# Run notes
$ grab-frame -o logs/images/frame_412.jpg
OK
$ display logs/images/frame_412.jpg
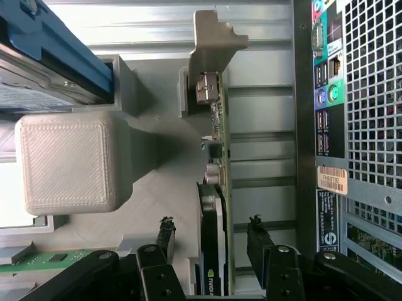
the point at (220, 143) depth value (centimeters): 13.5
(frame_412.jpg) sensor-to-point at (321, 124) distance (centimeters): 18.9
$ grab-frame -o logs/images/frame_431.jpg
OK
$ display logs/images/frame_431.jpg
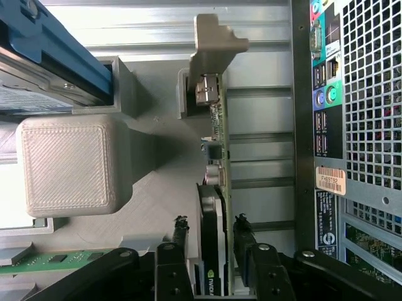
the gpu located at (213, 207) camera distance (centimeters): 13.6
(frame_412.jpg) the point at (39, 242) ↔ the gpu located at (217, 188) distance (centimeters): 16.7
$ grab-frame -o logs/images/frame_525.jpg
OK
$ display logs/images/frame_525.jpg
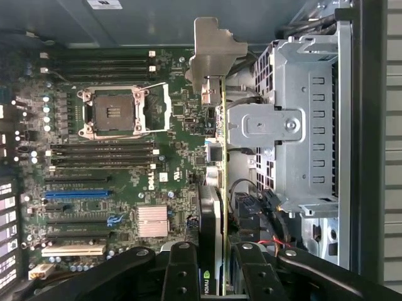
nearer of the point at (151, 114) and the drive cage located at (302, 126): drive cage located at (302, 126)
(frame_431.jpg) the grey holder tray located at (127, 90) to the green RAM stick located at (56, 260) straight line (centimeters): 14.3
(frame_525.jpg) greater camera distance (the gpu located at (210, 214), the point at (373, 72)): point at (373, 72)
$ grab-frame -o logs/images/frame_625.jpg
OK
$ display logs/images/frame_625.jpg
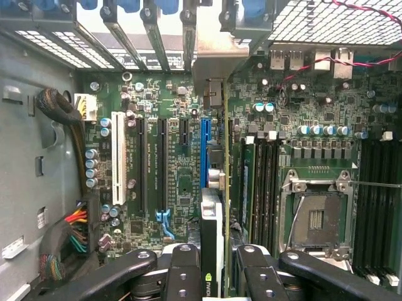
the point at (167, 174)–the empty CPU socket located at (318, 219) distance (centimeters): 16.1
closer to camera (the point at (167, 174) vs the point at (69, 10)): point at (69, 10)
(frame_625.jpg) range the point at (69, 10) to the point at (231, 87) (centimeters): 15.1
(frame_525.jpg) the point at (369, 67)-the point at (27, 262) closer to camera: point at (369, 67)
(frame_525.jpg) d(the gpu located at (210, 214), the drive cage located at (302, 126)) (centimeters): 19.9
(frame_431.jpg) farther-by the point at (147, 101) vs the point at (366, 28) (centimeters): 6.8
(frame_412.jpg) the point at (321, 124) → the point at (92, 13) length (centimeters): 20.9
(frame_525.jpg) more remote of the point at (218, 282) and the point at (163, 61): point at (163, 61)
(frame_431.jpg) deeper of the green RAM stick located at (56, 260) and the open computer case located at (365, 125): green RAM stick
